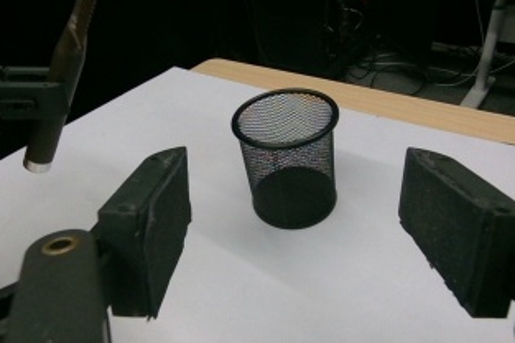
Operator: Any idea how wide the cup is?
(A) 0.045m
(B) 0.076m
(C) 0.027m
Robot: B
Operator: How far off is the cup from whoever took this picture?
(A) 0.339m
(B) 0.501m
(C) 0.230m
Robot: A
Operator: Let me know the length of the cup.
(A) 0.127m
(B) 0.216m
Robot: A
